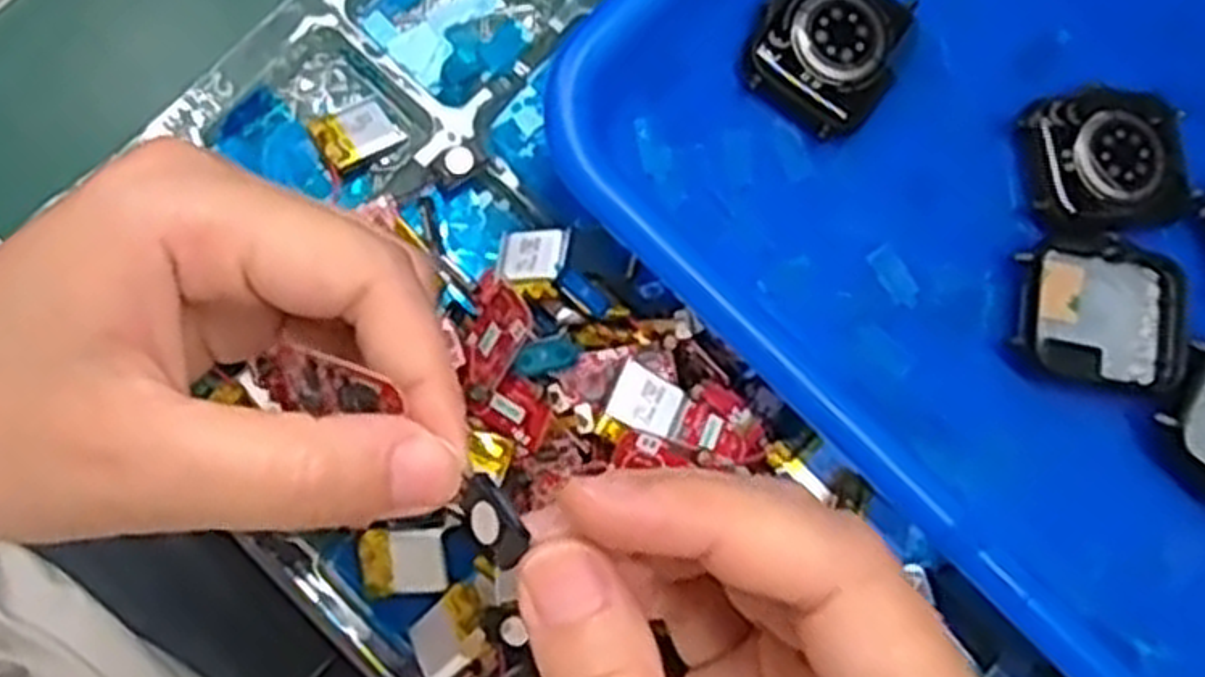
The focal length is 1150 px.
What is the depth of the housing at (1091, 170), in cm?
30.0
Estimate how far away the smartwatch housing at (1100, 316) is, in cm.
29.2
